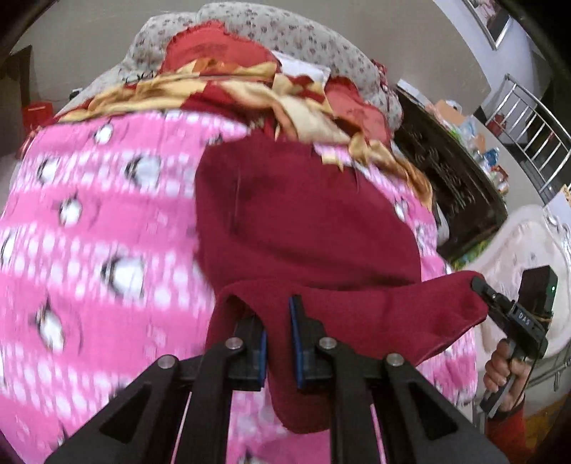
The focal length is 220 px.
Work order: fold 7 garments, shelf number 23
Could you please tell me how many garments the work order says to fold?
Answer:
The work order says to fold 7 garments.
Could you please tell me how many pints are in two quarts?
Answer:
Four pints.
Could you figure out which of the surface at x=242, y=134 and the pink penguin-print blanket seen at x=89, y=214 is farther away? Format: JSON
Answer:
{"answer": "surface at x=242, y=134"}
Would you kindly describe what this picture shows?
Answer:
A dark red garment is spread over a pink patterned blanket on a bed, with one of its sleeves held up by a black gripper at the right.
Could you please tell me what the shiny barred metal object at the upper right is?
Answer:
It looks like a metal railing or rack.
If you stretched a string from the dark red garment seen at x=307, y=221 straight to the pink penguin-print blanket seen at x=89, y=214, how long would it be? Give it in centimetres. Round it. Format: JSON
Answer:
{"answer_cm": 27}
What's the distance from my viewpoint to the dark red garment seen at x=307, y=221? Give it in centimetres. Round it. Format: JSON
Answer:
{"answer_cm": 27}
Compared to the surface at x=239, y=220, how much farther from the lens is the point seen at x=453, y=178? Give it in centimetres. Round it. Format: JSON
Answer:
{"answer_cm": 59}
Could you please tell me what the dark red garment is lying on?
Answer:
The dark red garment is lying on a pink patterned blanket.
